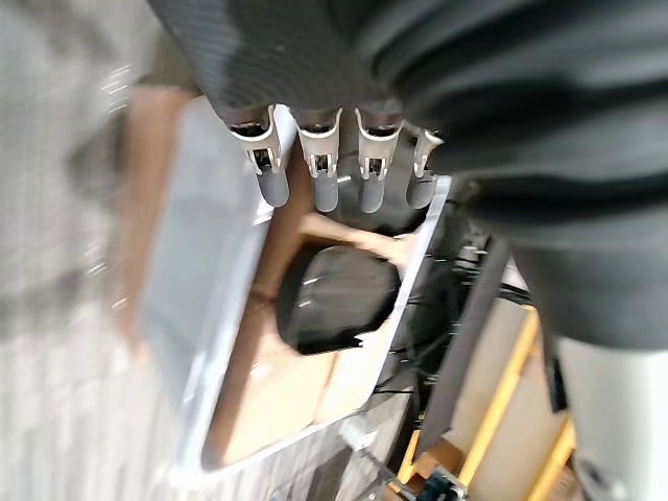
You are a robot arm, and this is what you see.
Which is farther from the spot the photo was taken from, the surface at x=47, y=323 or the surface at x=77, y=128?

surface at x=47, y=323

So how much further back is the surface at x=72, y=231 than the surface at x=284, y=319, then? I need it in cm. Just the number.

24.9

In this image, is the surface at x=230, y=102 over 4 cm away from the camera? Write 1 for yes and 0 for no.

1

Find the depth of the surface at x=535, y=213. I need it in cm. Just the number.

6.0

Distance between the surface at x=72, y=231 and the surface at x=639, y=270 please
I need it in cm. Just the number.

81.7

Roughly how far is the surface at x=284, y=319 from the surface at x=230, y=102 in the actual scene? I need it in cm. Just the number.

30.7

Tell me the distance between the camera and the surface at x=639, y=270. I need it in cm. Just the number.

5.5

